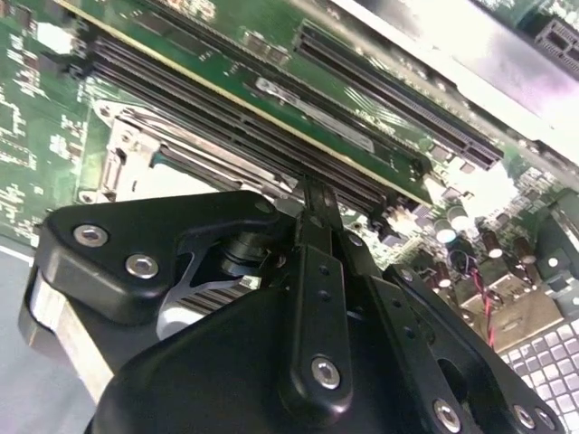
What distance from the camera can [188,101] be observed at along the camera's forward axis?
0.149 meters

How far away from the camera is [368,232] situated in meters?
0.183

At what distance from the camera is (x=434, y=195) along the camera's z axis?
0.473 ft

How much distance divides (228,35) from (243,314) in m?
0.103

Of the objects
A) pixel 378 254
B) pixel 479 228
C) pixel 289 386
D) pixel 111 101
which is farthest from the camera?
pixel 378 254

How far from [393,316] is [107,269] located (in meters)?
0.064

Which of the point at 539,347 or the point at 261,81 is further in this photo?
the point at 539,347

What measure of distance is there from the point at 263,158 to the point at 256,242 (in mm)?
61

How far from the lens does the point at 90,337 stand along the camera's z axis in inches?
2.53

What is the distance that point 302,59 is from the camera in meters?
0.132

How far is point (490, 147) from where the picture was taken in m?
0.137

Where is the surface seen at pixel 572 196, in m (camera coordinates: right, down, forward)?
(0.123, -0.008, 0.153)

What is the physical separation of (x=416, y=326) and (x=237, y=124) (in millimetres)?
105

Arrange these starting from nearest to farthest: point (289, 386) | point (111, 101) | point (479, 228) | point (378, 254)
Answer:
point (289, 386), point (111, 101), point (479, 228), point (378, 254)

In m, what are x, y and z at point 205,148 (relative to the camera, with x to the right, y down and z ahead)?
(-0.037, -0.030, 0.160)

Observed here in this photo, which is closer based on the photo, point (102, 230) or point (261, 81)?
point (102, 230)

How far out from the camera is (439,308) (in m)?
0.107

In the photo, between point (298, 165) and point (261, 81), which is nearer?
point (261, 81)

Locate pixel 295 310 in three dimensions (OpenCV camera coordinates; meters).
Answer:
(0.002, 0.020, 0.075)

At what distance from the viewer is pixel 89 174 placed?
0.180 metres

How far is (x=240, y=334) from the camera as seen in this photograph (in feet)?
0.233

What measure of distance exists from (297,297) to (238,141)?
9.5 centimetres

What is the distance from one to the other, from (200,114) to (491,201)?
0.135m
